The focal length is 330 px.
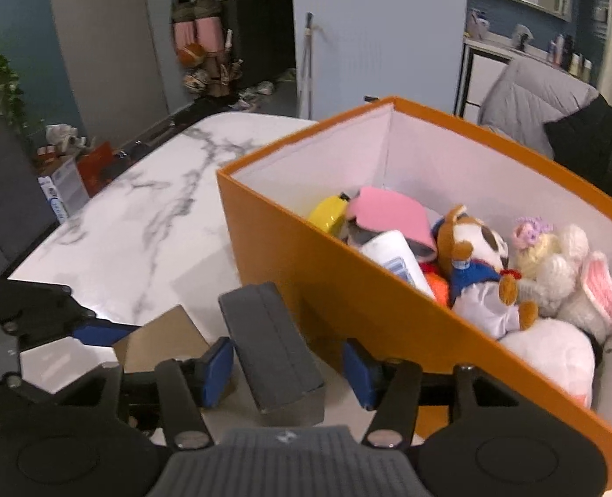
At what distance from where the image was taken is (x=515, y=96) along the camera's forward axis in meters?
0.646

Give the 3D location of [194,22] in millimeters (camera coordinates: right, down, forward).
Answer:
(-913, -1937, 2187)

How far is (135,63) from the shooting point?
1898 millimetres

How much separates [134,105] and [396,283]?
253.9cm

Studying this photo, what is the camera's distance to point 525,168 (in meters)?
0.244

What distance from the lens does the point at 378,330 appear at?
0.523 feet

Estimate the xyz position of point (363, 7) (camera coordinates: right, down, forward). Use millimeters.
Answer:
(313, -1249, 1343)

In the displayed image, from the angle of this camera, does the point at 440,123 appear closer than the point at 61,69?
Yes

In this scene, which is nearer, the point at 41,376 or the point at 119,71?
the point at 41,376

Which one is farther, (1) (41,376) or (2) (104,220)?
(2) (104,220)

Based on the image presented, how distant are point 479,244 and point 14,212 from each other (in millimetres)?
1906

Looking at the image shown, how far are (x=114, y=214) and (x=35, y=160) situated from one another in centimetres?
160.1

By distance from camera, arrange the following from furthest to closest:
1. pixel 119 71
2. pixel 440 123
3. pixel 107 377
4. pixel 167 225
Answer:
pixel 119 71
pixel 167 225
pixel 440 123
pixel 107 377

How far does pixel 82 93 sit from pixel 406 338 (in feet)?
7.645

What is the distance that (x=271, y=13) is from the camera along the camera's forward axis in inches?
102.41

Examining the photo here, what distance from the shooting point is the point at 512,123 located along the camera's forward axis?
0.670 meters

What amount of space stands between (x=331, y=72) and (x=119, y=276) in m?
1.755

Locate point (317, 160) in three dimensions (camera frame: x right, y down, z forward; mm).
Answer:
(10, -72, 261)

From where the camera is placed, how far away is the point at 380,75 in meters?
1.590

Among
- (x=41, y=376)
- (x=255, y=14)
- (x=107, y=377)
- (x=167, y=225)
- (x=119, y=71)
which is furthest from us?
(x=255, y=14)

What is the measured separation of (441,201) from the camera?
0.337 meters

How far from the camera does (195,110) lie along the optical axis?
239.4 centimetres

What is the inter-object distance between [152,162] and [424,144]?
15.17 inches
